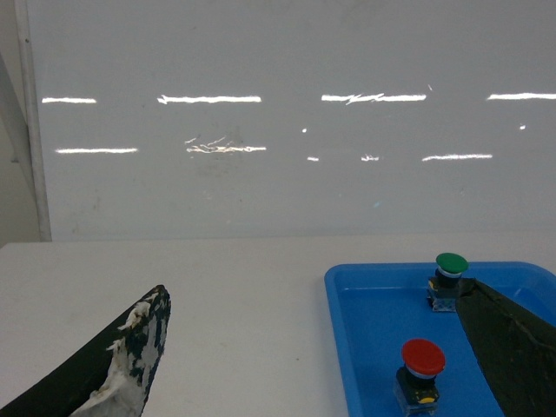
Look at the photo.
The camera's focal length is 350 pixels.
Report the depth value at the spot at pixel 60,79. Measure in inches. No need to be exact. Answer: 23 inches.
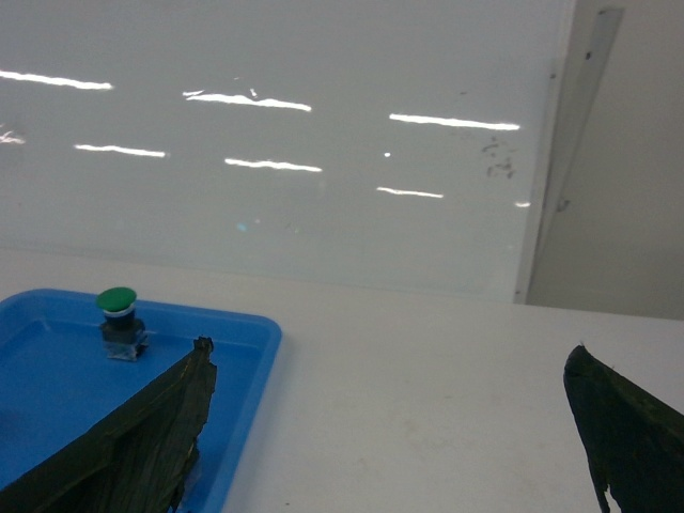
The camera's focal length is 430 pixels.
Report the depth value at the spot at pixel 34,66. Measure in inches. No need to be exact. Answer: 24 inches.
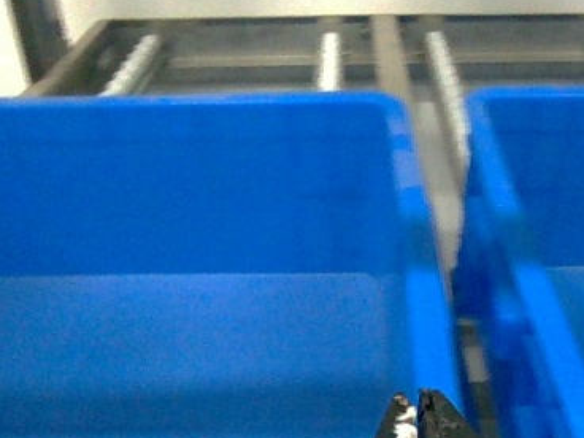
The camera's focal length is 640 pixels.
Report the depth value at the spot at pixel 289,184. Measure in inches. No need to be exact. Answer: 19 inches.
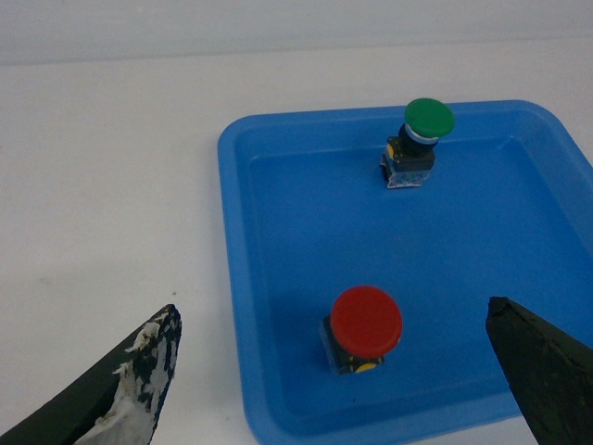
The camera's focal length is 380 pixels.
Report the depth value at the spot at pixel 481,18. Measure in inches. No need to be exact. Answer: 19 inches.
